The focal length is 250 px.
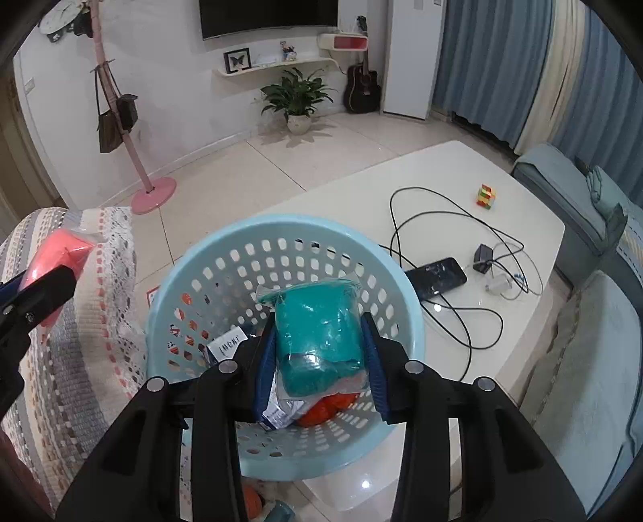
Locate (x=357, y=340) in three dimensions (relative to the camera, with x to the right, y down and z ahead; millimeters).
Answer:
(14, 33, 97)

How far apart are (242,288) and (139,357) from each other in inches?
7.28

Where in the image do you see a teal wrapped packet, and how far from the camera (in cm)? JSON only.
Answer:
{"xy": [318, 329], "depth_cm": 9.6}

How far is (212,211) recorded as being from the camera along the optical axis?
4.016 feet

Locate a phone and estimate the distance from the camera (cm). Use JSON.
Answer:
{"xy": [436, 277], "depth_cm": 50.8}

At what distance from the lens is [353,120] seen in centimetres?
191.6

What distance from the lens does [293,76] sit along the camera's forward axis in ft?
4.763

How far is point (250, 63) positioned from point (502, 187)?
5.602ft

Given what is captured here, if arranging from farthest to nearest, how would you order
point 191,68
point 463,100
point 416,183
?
point 463,100 → point 191,68 → point 416,183

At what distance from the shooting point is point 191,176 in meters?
1.440

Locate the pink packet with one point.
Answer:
(56, 253)

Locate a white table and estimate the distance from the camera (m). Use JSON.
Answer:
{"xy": [442, 181], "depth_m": 0.748}

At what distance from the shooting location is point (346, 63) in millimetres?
1657

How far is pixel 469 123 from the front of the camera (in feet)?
6.248

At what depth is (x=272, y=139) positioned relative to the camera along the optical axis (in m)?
1.678

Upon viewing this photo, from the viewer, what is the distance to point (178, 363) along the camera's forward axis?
0.209 metres

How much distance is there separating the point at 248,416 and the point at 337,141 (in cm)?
184.8

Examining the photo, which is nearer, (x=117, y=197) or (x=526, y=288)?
(x=526, y=288)

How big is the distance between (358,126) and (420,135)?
539 mm

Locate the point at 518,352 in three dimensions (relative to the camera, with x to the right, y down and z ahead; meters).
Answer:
(0.529, 0.248, 0.478)

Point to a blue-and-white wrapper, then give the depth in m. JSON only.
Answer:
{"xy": [281, 406], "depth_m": 0.250}

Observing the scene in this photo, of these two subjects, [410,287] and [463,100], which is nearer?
[410,287]

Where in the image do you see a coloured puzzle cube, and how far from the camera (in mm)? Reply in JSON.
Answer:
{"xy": [485, 197], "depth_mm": 654}
